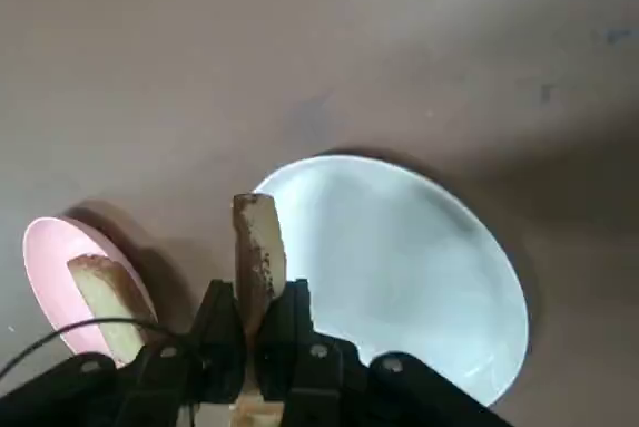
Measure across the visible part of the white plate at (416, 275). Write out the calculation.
True size ≈ 17.5 cm
Edges: (265, 179), (523, 358)
Size in the image = √((523 − 265)² + (358 − 179)²) = 314 px
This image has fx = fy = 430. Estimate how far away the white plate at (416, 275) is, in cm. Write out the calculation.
Distance from the camera = focal length × true size / size in the image = 430 × 17.5 / 314 = 24.0 cm
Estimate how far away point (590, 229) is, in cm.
20.5
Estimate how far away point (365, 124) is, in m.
0.25
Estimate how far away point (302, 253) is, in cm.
29.5
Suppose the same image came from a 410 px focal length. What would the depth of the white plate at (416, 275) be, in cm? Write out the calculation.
Distance from the camera = focal length × true size / size in the image = 410 × 17.5 / 314 = 22.9 cm
